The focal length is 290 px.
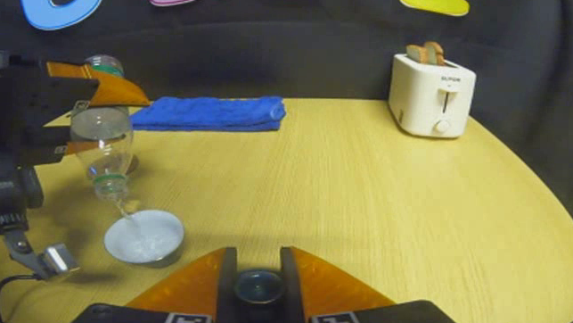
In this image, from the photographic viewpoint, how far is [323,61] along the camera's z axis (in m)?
0.66

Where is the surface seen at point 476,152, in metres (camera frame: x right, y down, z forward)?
(0.368, -0.023, 0.480)

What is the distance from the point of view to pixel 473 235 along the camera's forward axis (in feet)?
0.98

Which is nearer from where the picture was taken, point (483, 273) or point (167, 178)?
point (483, 273)

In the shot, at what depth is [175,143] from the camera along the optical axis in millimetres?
555

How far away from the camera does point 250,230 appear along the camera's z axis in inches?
13.27

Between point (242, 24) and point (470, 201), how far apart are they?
0.59 meters

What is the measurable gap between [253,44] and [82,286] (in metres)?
0.63

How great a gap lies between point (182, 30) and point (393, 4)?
48.6cm

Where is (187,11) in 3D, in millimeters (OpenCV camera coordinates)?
(-211, -392, 560)

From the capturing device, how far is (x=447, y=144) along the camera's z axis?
0.51m

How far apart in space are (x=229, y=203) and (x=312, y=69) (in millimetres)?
452

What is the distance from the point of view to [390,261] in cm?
28.1

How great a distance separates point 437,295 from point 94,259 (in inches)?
15.03

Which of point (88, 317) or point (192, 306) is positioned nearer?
point (88, 317)

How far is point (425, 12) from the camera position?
52.9cm

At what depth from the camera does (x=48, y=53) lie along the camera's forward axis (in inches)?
23.63

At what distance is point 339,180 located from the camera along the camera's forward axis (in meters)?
0.43

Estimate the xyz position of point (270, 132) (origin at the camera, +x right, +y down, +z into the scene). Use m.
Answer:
(-0.031, -0.066, 0.582)

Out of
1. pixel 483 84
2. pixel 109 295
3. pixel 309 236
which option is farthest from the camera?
pixel 483 84

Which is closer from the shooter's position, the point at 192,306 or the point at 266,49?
the point at 192,306

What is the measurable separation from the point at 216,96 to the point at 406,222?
1.935 feet

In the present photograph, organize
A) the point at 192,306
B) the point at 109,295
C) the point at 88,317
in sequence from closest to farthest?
1. the point at 88,317
2. the point at 192,306
3. the point at 109,295
